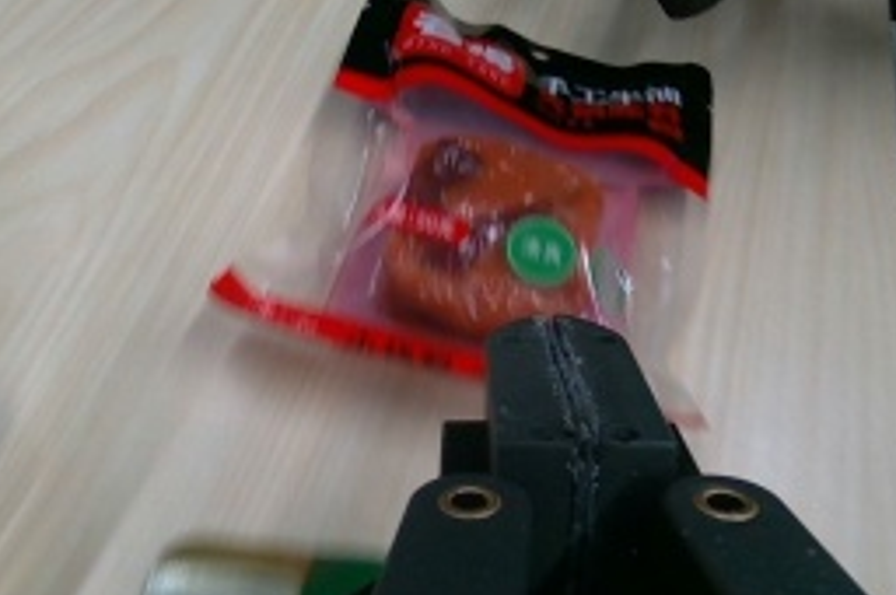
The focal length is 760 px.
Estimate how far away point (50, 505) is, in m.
0.156
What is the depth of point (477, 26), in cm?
24.4
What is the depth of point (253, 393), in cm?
17.7
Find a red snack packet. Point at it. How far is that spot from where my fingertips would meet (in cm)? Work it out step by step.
Where the fingertips would meet: at (547, 383), depth ≈ 11.4 cm
Red snack packet: at (512, 229), depth ≈ 18.1 cm
Forward = object depth - fingertip depth = 18.1 - 11.4 = 6.7 cm
Right of the fingertips ≈ -0.3 cm
Down from the fingertips ≈ -3.2 cm
Distance = sqrt(forward^2 + right^2 + down^2) = sqrt(6.7^2 + (-0.3)^2 + (-3.2)^2) = 7.4 cm
